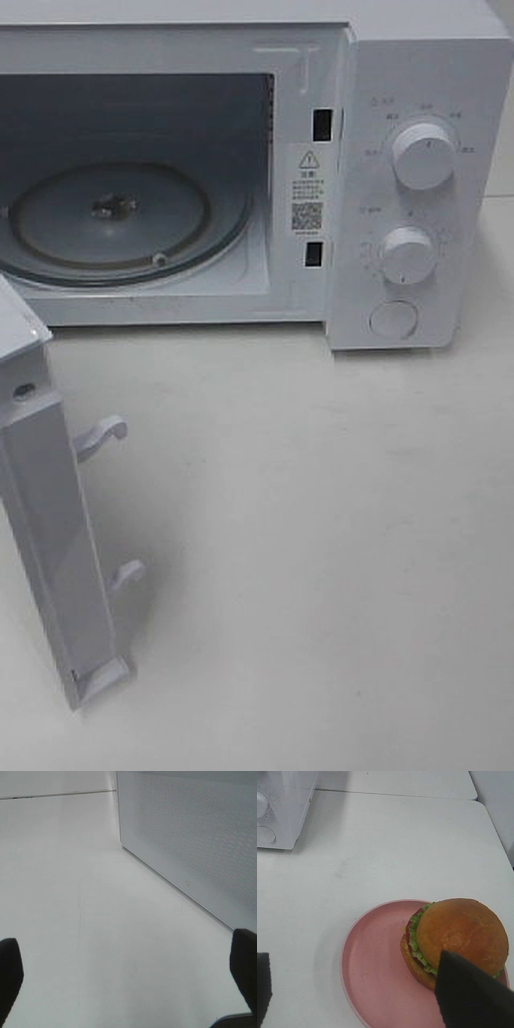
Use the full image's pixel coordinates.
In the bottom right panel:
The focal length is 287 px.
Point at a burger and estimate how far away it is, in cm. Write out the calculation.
Position in the image: (455, 937)
Opposite edges: (402, 953), (505, 931)
Apparent size = sqrt((505 - 402)^2 + (953 - 931)^2) = 105 px
Real size: about 12.1 cm
Depth = focal length * real size / apparent size = 287 * 12.1 / 105 = 33.1 cm
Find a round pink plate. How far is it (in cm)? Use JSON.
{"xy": [376, 973], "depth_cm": 37.9}
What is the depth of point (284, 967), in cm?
38.8
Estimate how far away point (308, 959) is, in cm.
39.6
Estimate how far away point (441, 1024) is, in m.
0.339
